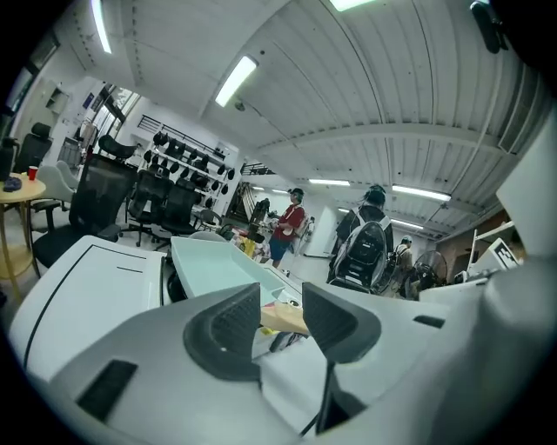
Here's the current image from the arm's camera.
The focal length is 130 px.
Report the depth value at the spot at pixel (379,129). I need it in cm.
Approx. 140.4 centimeters.
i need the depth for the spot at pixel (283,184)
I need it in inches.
Approx. 173.1 inches.
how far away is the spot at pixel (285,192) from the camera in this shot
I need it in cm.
Approx. 448.1 centimeters.
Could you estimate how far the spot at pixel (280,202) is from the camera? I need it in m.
Approx. 4.486 meters.
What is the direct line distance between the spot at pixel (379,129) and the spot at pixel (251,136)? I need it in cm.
Approx. 283.5 centimeters.
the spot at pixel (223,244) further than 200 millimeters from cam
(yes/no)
Yes.
